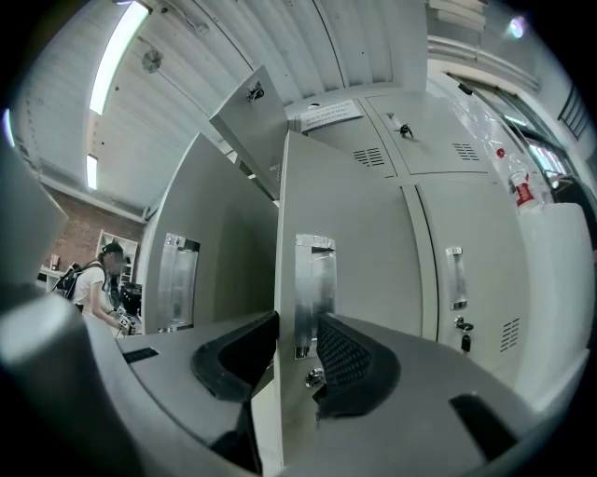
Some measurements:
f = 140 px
(1) Estimate how far the point at (318,232) lies from the point at (256,158) in the physical scene. (Unit: metres)
Solution: 0.236 meters.
(2) camera to the point at (410,143) distance pls
(Unit: metres)
Solution: 0.261 meters.
(3) Determine whether the point at (318,232) is positioned farther from the camera than the point at (275,317). True or false?
Solution: True.
(4) What's the distance from my viewpoint to the point at (289,316)? (Unit: metres)
Solution: 0.101 meters.
